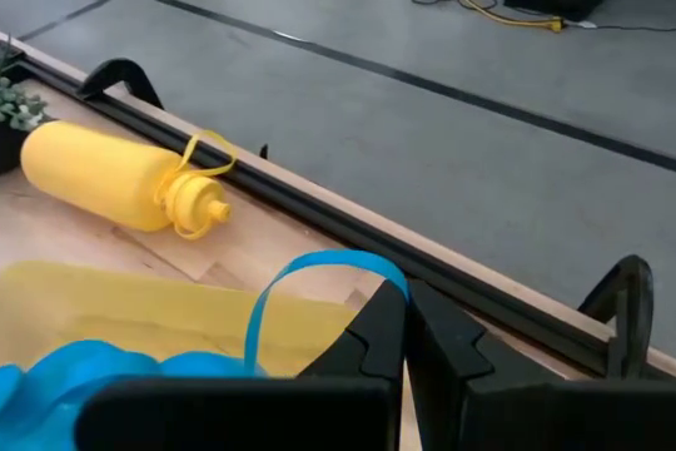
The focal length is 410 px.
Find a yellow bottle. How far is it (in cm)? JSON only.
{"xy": [129, 181], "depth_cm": 33.3}
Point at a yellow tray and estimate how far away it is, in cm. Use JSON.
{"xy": [51, 305], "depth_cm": 31.0}
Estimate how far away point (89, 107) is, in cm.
49.0
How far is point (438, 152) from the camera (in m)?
1.677
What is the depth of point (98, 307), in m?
0.318
